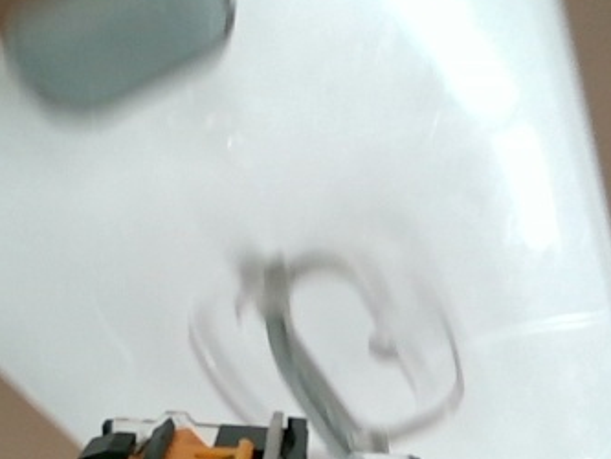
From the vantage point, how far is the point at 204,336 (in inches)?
10.83

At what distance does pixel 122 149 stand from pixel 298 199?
61 mm

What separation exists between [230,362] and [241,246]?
57 mm

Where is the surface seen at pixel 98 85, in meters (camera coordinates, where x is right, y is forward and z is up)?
(-0.060, 0.209, 0.041)

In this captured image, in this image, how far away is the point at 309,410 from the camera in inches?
10.78

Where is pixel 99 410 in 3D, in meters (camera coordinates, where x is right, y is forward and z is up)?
(-0.086, 0.289, -0.076)

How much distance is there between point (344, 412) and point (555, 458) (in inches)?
4.79

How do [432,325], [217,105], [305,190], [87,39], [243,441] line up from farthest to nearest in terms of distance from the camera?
[432,325], [305,190], [217,105], [87,39], [243,441]

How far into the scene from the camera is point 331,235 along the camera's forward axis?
0.258m

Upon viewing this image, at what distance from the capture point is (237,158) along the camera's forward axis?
23.4cm

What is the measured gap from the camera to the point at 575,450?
0.341 metres

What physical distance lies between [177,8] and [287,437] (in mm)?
122

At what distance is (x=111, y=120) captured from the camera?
0.217 metres

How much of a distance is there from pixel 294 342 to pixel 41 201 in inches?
4.16

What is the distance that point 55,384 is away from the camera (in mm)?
279

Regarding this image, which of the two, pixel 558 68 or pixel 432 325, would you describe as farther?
pixel 432 325

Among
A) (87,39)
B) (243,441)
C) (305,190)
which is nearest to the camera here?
(243,441)

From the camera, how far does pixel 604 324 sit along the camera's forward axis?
29.9cm

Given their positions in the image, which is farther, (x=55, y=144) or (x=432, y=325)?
(x=432, y=325)

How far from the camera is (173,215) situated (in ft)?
0.793

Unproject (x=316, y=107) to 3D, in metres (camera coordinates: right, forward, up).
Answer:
(0.003, 0.227, 0.038)

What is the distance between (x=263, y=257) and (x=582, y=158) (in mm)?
119
